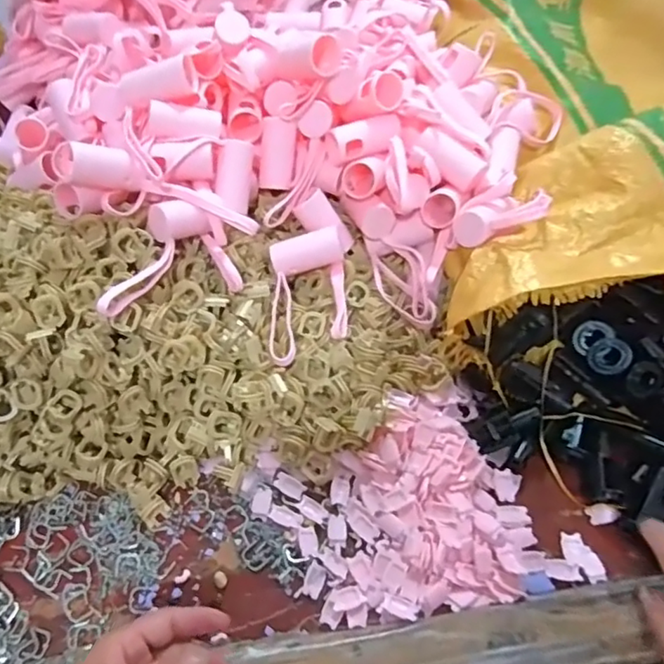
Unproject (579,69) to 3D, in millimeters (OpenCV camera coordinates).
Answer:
(224, -245, 586)

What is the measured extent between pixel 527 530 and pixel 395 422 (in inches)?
4.76

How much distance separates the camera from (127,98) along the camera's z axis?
462 mm

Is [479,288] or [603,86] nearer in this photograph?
[479,288]

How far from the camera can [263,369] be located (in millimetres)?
444

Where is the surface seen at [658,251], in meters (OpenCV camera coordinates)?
(0.239, -0.058, 0.472)

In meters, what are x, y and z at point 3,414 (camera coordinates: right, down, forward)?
(-0.252, 0.064, 0.384)

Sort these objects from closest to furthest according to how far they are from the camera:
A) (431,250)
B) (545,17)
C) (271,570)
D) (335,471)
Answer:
(271,570)
(335,471)
(431,250)
(545,17)

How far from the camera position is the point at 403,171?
1.638 ft

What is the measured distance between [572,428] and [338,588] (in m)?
0.221

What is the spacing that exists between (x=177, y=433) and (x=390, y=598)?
19.8 centimetres

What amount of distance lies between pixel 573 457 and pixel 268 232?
31.5 centimetres

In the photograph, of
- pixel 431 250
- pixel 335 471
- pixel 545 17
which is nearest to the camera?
pixel 335 471

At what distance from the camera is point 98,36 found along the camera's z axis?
57.1 centimetres

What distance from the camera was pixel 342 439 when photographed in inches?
17.30

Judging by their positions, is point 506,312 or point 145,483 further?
point 506,312

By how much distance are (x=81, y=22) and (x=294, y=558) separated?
1.901 ft

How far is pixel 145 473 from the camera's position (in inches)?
16.53

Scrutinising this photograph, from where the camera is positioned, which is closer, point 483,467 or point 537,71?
point 483,467

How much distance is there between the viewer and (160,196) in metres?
0.467

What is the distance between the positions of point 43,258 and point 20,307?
4.2 centimetres

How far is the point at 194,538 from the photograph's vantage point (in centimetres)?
40.3

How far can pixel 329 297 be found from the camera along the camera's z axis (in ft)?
1.627
